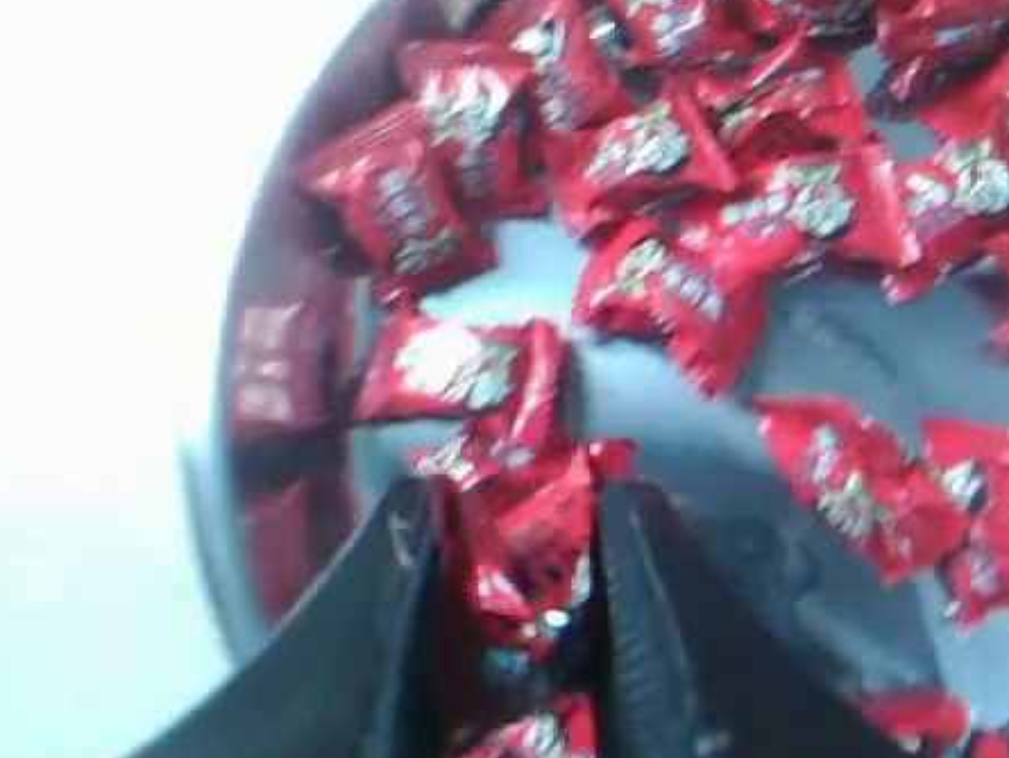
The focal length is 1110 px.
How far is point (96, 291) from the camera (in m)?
0.269
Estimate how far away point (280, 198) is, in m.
0.223
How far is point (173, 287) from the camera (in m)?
0.266
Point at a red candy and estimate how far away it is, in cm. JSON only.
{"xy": [844, 464], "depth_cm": 21.7}
